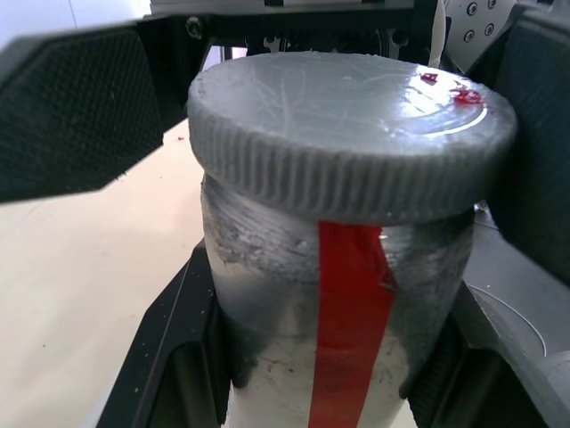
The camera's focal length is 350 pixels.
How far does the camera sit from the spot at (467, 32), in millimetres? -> 173
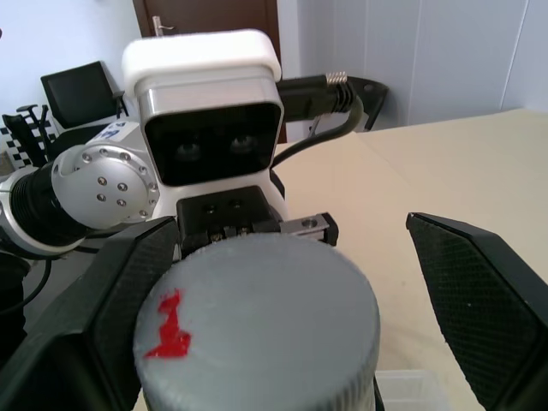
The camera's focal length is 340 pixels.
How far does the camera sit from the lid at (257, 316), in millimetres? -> 65
